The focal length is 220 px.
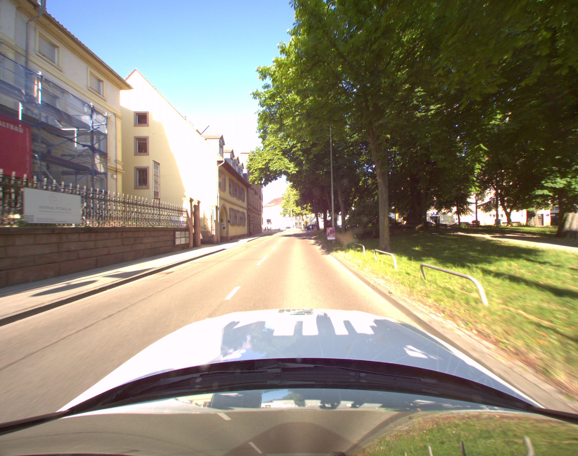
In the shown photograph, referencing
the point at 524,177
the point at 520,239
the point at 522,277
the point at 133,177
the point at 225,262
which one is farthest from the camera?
the point at 524,177

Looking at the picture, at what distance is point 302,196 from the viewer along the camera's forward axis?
36.6 metres

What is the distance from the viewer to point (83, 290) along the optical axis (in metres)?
5.39

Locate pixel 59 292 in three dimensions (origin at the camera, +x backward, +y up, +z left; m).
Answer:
(-5.09, -1.52, 5.50)

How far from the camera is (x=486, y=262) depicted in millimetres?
6550

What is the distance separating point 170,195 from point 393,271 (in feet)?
67.7

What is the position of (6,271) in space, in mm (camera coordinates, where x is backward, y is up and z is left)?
(-5430, -1098, 7203)

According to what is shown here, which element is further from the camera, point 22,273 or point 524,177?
point 524,177

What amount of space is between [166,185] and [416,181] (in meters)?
24.1

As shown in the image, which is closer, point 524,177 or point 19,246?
point 19,246

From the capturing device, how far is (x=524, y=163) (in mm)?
20816

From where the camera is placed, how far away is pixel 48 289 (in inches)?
209

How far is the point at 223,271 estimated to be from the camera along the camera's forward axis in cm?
748

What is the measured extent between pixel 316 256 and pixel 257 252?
373 centimetres

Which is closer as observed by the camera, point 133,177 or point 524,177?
point 133,177

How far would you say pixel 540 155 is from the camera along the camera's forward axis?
10892mm

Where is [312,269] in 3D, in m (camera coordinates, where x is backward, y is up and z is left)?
(-7.43, -1.45, -0.68)

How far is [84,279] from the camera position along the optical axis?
20.4 ft

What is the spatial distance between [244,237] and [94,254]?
853 inches

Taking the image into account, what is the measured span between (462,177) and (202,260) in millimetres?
33555

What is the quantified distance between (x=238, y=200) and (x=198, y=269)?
70.3 feet

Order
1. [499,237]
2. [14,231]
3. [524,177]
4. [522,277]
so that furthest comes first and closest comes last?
1. [524,177]
2. [499,237]
3. [14,231]
4. [522,277]

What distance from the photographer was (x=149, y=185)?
20221 millimetres
